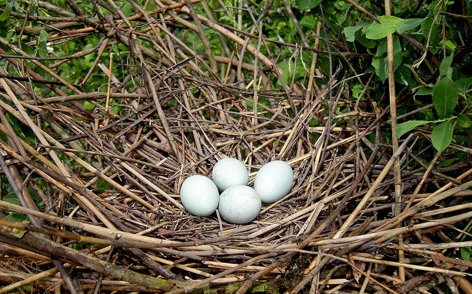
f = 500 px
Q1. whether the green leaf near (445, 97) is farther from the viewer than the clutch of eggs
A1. no

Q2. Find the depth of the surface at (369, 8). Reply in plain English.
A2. The depth at the surface at (369, 8) is 63.1 centimeters.

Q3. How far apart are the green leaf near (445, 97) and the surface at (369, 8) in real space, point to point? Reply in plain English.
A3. Straight-line distance, the green leaf near (445, 97) to the surface at (369, 8): 18.3 centimeters.

